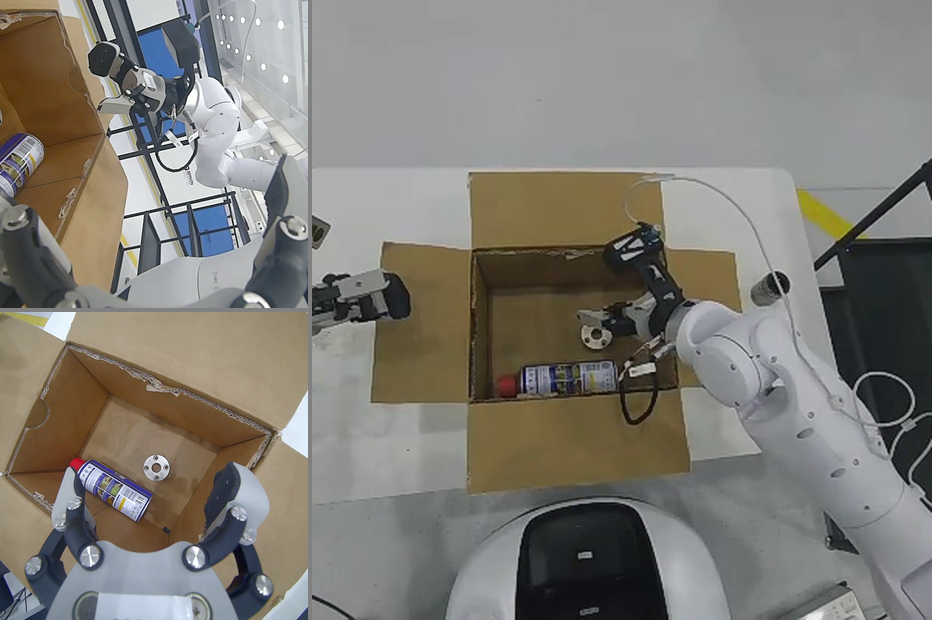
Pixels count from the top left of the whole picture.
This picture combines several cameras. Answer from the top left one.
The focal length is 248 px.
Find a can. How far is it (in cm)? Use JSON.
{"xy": [13, 161], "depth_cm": 35.3}
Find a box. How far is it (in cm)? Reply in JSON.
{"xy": [42, 76], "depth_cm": 44.1}
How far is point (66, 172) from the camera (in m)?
0.392
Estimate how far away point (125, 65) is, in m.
0.397
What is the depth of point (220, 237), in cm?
292.5
